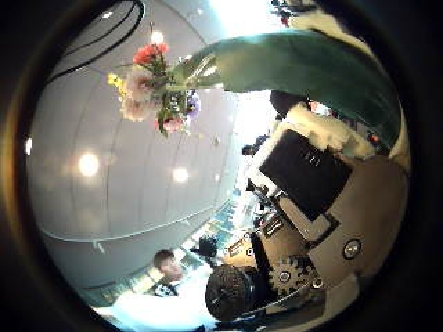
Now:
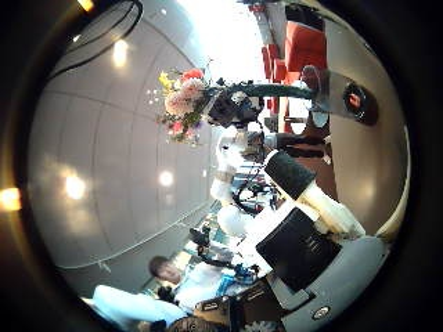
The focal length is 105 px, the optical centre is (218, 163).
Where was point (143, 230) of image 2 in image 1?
[148, 219]
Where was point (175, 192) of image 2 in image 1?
[186, 190]
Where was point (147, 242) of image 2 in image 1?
[148, 232]
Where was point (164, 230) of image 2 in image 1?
[167, 224]
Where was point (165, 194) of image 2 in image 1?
[177, 189]
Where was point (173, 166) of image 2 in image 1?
[190, 165]
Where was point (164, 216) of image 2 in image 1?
[171, 211]
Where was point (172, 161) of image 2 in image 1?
[190, 159]
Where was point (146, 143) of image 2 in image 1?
[169, 137]
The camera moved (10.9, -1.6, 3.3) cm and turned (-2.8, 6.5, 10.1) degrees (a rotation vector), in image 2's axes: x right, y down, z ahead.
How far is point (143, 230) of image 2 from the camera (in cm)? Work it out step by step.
In image 1: (148, 219)
Lens distortion: too large to triangulate
Estimated depth ≈ 152.2 cm
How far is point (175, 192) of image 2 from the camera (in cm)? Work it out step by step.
In image 1: (186, 190)
Lens distortion: small
Without the rotation = (186, 190) rotated by (2.8, -6.5, -10.1) degrees = (178, 192)
Disparity in x = 178 - 175 = 3 px, too small to triangulate
Estimated depth ≈ 240.6 cm
